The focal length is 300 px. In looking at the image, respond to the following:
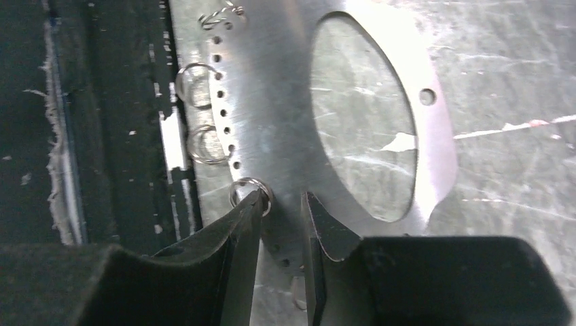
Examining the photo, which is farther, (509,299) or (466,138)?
(466,138)

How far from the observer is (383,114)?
0.516 feet

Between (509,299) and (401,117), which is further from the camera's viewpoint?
(401,117)

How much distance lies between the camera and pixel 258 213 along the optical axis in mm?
139

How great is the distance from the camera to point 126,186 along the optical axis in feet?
0.521

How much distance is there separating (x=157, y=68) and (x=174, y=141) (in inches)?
1.62

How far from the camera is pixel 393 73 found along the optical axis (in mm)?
158

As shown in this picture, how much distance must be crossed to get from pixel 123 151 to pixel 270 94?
8.5 cm

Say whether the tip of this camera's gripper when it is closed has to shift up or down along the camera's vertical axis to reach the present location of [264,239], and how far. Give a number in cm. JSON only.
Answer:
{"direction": "down", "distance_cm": 2.3}

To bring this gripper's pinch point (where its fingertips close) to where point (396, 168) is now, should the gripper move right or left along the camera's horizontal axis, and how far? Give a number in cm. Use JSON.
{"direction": "right", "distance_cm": 6.1}

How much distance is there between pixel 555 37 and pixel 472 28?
0.144 feet

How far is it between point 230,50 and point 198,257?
12.4 centimetres

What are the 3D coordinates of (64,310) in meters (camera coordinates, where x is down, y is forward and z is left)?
(0.015, 0.030, 0.023)

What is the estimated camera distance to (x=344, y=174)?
0.517 feet

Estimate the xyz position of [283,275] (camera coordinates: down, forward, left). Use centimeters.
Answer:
(6.1, 15.8, 0.5)

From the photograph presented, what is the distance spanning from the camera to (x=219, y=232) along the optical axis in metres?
0.090

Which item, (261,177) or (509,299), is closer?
(509,299)

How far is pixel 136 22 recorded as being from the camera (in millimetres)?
160

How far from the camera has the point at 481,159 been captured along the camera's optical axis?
0.156 m

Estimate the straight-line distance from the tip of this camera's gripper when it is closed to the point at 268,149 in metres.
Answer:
0.028

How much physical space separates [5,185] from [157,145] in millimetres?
84

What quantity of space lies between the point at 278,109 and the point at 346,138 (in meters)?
0.040

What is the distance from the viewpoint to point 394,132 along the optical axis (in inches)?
6.19

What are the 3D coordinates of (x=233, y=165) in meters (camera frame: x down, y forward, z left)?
(0.002, 0.159, 0.032)

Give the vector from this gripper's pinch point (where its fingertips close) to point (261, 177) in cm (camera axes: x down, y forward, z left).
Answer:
(-1.0, 0.9, 1.1)
